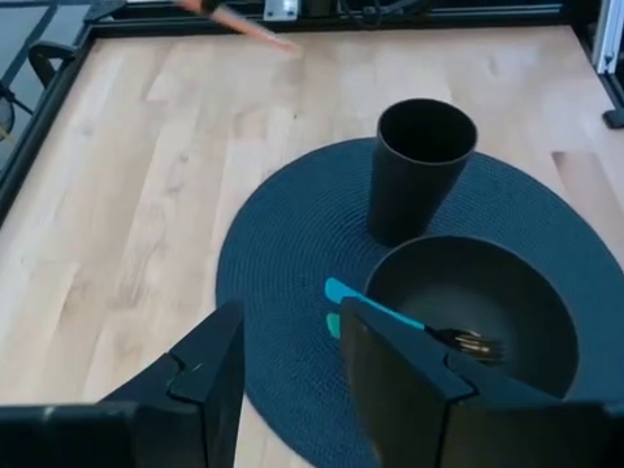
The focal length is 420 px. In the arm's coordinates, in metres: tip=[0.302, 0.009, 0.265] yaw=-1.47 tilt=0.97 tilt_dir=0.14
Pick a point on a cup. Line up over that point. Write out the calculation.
Cup: pixel (427, 131)
Going straight down, the gripper lands at: (286, 464)
Gap right in the picture ≈ 0.136 m
Gap up in the picture ≈ 0.241 m
Picture right, in the arm's axes = (cos(yaw), sin(yaw)) = (cos(-1.47), sin(-1.47)) = (0.101, -0.995)
Picture up, in the arm's axes = (-sin(yaw), cos(yaw)) = (0.995, 0.101)
Move = gap right × picture right + gap up × picture up = 0.136 × (0.101, -0.995) + 0.241 × (0.995, 0.101) = (0.254, -0.111) m
Goal = tip + move = (0.302, 0.009) + (0.254, -0.111) = (0.556, -0.102) m
Distance to move = √(0.254² + (-0.111)²) = 0.277 m
Lined up before moving (within 0.02 m)? 0.277 ≥ 0.02, so no
